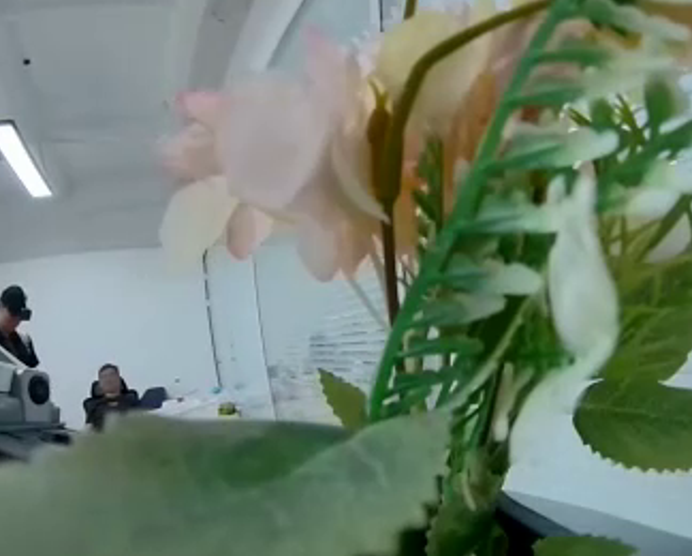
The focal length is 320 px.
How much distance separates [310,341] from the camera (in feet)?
3.120

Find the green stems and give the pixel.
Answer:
[468, 435]

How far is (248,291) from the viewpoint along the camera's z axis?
1.625 metres

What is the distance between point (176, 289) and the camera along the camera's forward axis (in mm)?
3859

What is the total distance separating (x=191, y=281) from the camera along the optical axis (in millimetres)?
3977

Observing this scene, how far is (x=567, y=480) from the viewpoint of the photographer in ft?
0.927

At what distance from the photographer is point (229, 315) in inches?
85.84

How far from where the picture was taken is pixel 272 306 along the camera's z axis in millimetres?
1279

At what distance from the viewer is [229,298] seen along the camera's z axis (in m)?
2.179
